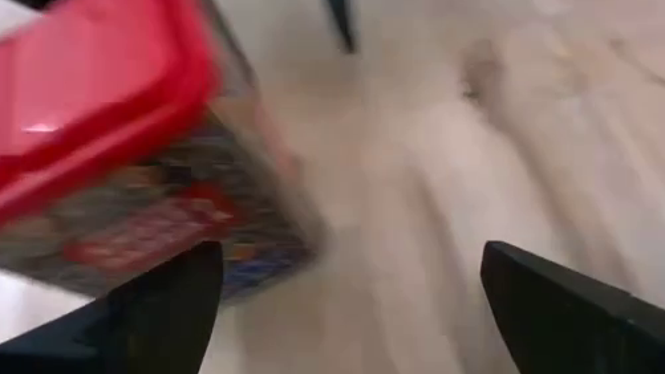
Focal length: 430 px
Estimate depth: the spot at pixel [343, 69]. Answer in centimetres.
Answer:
approximately 17.0 cm
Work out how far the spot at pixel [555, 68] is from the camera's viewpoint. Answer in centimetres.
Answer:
approximately 14.6 cm
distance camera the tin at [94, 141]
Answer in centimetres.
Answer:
approximately 7.2 cm
